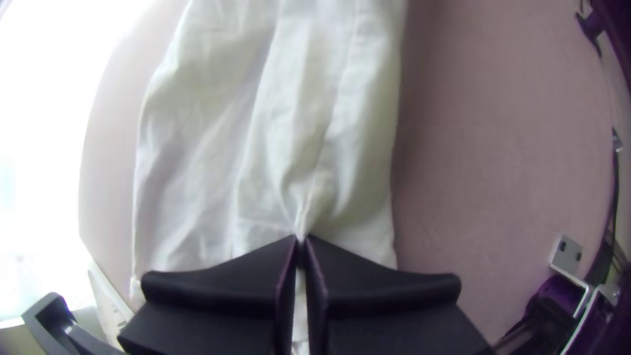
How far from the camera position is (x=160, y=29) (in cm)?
20.2

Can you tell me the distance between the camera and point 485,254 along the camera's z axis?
4.01 inches

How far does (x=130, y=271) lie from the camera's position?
0.217 m

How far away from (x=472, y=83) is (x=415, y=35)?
0.164ft

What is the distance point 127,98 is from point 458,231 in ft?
1.187

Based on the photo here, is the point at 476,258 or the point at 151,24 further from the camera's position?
the point at 151,24

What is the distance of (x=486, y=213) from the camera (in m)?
0.103

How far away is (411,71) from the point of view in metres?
0.119

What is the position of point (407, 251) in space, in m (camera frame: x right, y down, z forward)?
(0.064, 0.041, 0.120)

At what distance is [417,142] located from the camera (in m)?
0.119

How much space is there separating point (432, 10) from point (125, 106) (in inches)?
13.51

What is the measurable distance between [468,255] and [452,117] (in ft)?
0.280

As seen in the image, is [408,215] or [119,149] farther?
[119,149]

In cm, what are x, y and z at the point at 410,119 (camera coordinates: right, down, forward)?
(6.6, -3.7, 12.0)

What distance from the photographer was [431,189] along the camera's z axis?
4.57 inches

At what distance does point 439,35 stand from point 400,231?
0.136 m

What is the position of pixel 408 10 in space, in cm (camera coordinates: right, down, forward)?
(7.9, -12.5, 11.5)

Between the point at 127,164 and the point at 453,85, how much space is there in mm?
318

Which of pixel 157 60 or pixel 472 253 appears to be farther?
pixel 157 60

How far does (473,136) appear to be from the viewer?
4.18 inches

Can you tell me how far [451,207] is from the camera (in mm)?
112
